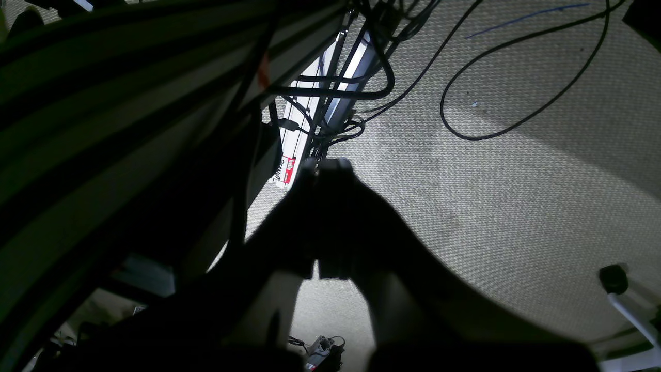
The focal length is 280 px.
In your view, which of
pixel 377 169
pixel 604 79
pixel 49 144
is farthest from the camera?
pixel 377 169

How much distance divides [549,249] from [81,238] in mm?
902

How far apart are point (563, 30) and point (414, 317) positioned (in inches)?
23.27

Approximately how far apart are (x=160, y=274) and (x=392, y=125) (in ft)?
1.78

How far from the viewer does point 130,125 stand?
10.7 centimetres

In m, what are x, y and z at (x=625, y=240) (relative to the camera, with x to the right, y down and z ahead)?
(0.684, 0.126, 0.647)

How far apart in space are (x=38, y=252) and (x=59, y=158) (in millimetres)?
30

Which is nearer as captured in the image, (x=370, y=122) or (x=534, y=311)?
(x=370, y=122)

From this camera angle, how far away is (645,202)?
581 millimetres

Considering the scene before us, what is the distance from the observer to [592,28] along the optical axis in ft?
1.43

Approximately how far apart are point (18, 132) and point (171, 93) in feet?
0.17

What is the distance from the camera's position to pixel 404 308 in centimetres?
6.1

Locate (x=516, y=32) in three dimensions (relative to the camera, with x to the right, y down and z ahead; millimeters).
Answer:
(302, -251, 459)

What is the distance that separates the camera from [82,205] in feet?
0.31

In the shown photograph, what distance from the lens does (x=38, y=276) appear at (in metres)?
0.09

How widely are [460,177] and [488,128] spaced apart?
0.13 metres

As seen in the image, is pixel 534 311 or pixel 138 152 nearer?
pixel 138 152

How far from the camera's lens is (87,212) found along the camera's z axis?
0.317 ft

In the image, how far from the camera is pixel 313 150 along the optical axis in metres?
0.61

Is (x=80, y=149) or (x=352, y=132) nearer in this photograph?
(x=80, y=149)

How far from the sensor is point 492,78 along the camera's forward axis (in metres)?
0.51

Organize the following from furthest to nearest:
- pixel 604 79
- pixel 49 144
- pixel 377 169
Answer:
pixel 377 169 → pixel 604 79 → pixel 49 144

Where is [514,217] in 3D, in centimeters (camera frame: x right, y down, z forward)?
(44.0, 7.5, 67.8)
